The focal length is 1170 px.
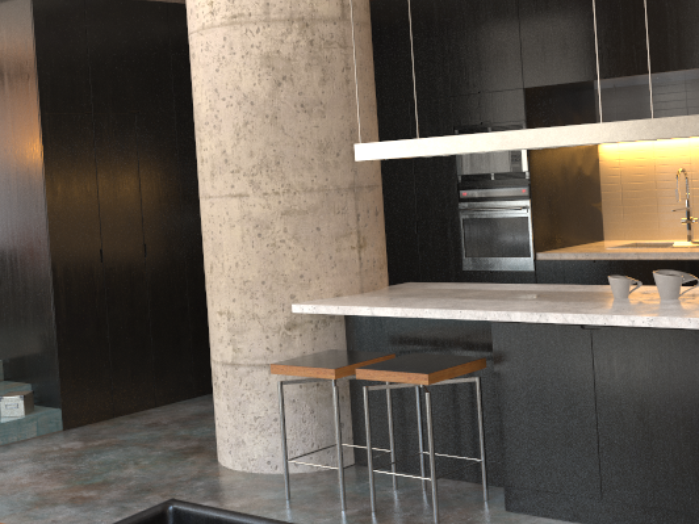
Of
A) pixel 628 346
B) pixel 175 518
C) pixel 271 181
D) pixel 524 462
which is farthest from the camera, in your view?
pixel 271 181

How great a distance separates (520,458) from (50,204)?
4125 mm

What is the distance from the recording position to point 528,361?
5340 mm

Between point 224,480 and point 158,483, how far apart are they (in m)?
0.36

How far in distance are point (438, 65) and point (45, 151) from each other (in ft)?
9.85

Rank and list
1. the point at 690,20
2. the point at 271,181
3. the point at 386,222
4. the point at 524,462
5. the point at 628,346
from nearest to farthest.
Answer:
the point at 628,346 < the point at 524,462 < the point at 271,181 < the point at 690,20 < the point at 386,222

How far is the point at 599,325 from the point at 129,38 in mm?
4809

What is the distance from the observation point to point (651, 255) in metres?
7.92

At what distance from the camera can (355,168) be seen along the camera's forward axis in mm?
6600

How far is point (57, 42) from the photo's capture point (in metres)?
8.14

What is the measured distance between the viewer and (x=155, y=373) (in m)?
8.79

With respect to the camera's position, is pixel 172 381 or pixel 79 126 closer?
pixel 79 126

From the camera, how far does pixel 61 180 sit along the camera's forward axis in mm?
8181

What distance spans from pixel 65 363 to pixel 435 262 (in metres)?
2.89

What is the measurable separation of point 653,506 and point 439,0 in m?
5.00

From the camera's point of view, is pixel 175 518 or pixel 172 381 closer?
pixel 175 518

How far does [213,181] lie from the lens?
664 cm

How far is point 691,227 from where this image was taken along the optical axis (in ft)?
28.1

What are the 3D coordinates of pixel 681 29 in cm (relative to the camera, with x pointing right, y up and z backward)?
(221, 154, -755)

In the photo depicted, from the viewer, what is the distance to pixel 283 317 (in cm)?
651

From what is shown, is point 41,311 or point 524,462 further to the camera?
point 41,311

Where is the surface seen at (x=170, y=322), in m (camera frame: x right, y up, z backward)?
(-1.34, -0.45, -8.88)

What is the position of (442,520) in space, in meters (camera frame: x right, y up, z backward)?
(0.43, -1.20, -5.48)
